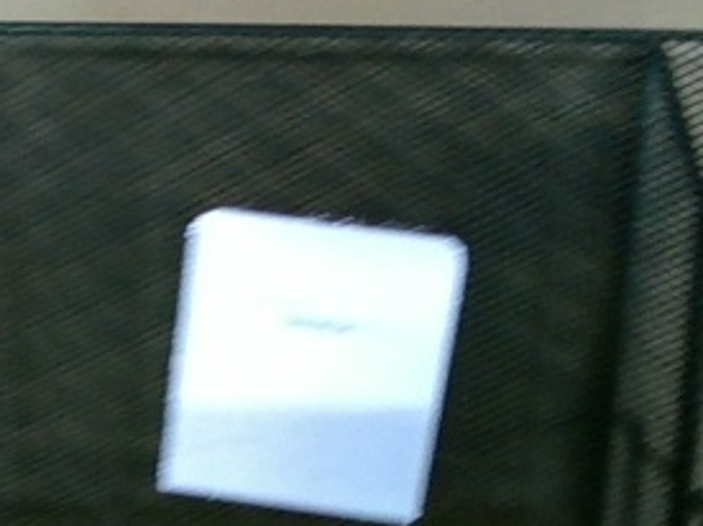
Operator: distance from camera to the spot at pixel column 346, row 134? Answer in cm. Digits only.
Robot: 34.9
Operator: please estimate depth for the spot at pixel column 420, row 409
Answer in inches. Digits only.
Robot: 11.0
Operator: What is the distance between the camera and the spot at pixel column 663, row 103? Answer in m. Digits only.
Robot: 0.351
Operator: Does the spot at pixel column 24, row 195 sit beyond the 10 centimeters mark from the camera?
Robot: yes
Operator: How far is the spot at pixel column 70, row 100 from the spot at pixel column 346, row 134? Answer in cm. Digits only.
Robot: 9.7
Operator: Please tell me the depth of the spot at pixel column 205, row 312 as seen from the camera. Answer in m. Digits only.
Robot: 0.271
